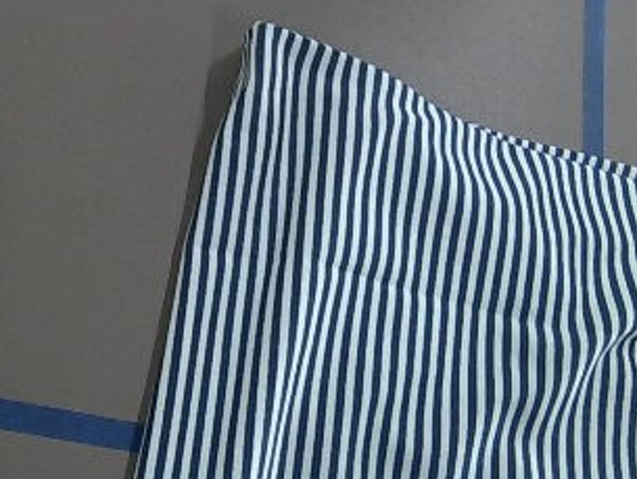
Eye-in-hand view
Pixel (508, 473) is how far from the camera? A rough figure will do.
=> 37 cm
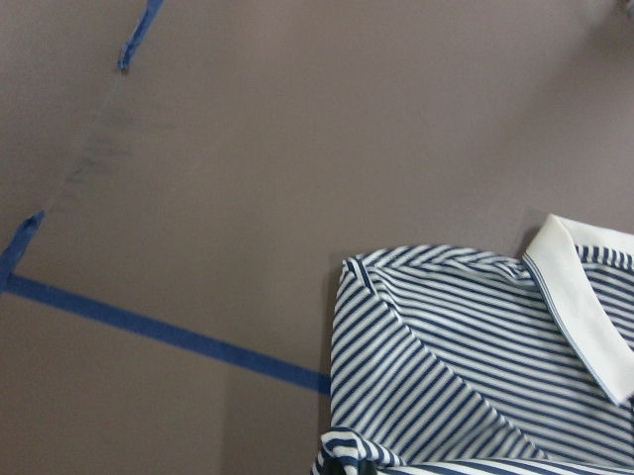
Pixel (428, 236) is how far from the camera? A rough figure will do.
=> 30 cm
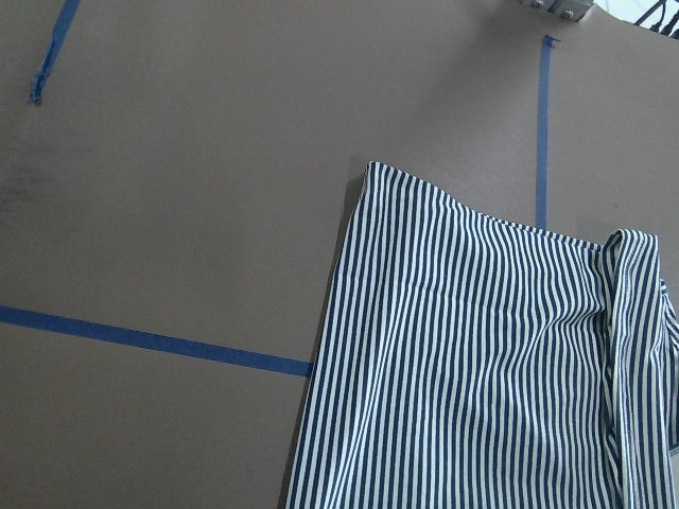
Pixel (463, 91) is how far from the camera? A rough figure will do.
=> 43 cm
